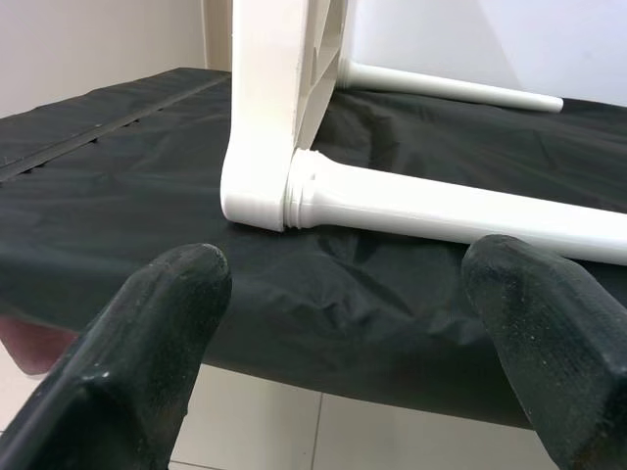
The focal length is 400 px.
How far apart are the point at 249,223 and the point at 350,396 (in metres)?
0.105

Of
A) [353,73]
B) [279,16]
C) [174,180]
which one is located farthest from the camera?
[353,73]

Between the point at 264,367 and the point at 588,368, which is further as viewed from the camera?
the point at 264,367

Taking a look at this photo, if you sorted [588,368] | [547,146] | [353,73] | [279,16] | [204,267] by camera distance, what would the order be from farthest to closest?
[353,73], [547,146], [279,16], [204,267], [588,368]

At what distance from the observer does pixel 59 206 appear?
22.9 centimetres

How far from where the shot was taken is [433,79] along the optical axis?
23.79 inches

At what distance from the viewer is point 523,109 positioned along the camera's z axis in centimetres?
58.8

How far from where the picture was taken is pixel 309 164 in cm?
21.3

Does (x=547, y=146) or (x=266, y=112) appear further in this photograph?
(x=547, y=146)

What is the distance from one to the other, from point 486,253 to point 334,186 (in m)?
0.130

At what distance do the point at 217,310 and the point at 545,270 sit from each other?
0.069 meters

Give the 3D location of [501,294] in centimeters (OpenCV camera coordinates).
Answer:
(3.9, 1.3, 8.5)

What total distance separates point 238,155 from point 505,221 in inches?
5.75

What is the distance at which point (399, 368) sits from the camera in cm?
18.8

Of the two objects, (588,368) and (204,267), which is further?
(204,267)

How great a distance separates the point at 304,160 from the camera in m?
0.214

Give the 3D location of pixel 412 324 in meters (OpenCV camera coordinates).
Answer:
(0.044, 0.041, 0.183)

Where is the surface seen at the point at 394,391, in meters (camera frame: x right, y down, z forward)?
(0.037, 0.074, 0.189)

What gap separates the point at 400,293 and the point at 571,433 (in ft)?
0.424

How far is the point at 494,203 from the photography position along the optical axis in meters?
0.215

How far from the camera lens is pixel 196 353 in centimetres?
8.1

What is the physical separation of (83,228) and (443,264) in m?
0.194

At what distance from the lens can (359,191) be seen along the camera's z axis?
0.709ft
